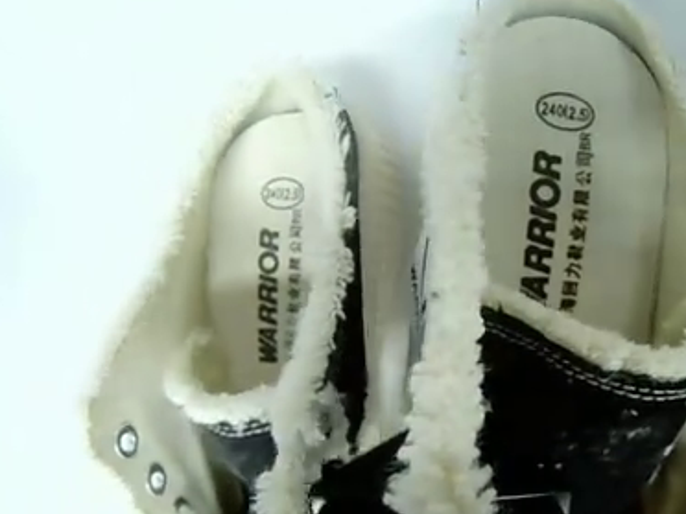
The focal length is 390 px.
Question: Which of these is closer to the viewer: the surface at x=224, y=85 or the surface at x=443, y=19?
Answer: The surface at x=443, y=19.

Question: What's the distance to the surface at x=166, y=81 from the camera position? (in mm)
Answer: Roughly 184 mm.

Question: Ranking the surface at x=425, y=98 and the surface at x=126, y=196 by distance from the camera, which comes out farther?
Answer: The surface at x=126, y=196.

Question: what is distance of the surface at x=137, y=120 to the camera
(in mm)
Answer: Roughly 189 mm.

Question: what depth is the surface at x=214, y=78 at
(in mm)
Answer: Roughly 176 mm.

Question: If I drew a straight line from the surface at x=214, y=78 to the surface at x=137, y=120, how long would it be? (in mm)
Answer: Roughly 54 mm.

